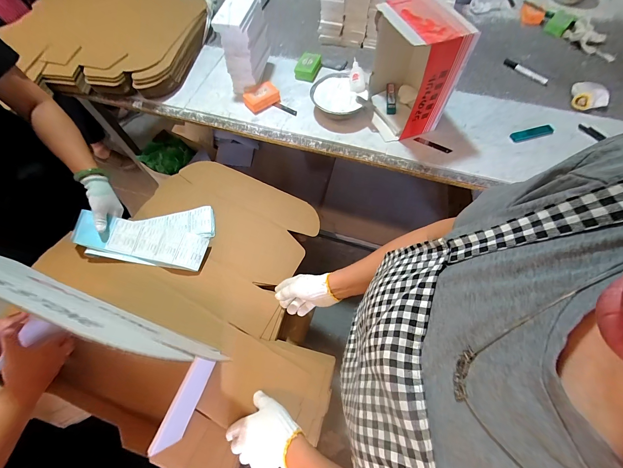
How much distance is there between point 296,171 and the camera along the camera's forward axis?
144.6 cm

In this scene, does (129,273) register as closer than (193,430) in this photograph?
No

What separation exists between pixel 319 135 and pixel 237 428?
2.271ft

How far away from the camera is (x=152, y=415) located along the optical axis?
0.525 meters

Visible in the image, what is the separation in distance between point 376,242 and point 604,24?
112.4 cm

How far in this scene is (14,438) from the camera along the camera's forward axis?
1.273 feet

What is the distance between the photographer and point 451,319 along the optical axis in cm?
22.3

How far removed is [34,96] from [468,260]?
36.07 inches

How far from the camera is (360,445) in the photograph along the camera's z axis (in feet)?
0.792

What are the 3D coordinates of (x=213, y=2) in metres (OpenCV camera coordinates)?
(-0.391, -0.928, 1.091)

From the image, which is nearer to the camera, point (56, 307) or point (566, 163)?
point (566, 163)

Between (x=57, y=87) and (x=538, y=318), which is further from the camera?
(x=57, y=87)

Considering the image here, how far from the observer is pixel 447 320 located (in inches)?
8.90

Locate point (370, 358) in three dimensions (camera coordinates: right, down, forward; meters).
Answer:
(0.057, 0.120, 0.262)

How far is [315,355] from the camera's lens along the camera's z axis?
0.583 metres

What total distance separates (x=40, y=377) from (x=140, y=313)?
0.603 ft

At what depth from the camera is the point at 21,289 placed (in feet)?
1.072

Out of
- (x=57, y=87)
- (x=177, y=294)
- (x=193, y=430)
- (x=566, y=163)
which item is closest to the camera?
(x=566, y=163)

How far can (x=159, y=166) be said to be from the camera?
1263 mm

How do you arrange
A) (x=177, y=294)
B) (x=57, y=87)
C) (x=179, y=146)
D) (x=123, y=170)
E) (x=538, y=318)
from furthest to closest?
(x=123, y=170) → (x=179, y=146) → (x=57, y=87) → (x=177, y=294) → (x=538, y=318)

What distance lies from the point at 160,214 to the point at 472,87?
0.997 m

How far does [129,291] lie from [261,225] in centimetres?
34.5

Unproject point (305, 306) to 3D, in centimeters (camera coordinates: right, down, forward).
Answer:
(-1.4, 16.0, 60.1)
